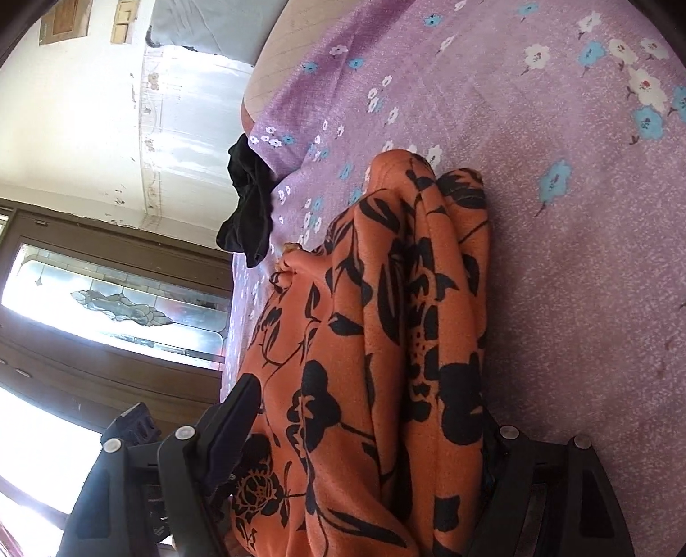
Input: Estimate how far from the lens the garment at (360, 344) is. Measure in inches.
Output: 2.9 inches
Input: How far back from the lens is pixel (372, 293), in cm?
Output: 7.9 centimeters
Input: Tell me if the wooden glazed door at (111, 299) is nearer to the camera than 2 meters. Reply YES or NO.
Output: YES
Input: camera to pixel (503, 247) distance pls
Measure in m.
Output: 0.100 meters
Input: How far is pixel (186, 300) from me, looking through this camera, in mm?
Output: 1145 millimeters
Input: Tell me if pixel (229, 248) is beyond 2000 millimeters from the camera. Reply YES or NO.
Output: NO
